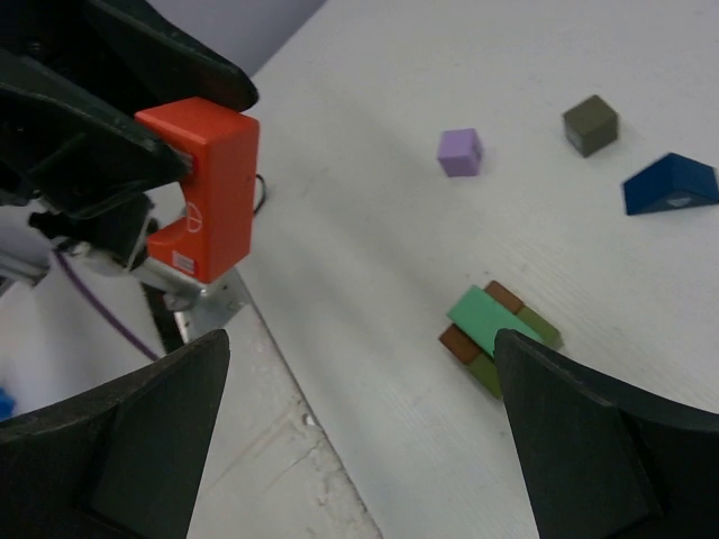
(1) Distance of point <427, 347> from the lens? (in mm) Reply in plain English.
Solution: Point <427, 347> has a depth from the camera of 353 mm.
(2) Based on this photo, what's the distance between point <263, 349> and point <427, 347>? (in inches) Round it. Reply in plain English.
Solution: Measured point to point, point <263, 349> and point <427, 347> are 6 in apart.
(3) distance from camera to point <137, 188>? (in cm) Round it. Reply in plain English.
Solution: Point <137, 188> appears at a camera distance of 15 cm.
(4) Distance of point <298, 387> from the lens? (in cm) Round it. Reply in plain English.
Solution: The distance between the lens and point <298, 387> is 40 cm.
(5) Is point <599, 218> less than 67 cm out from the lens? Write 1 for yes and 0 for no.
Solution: 1
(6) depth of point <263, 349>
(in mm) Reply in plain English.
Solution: The distance between the lens and point <263, 349> is 420 mm.
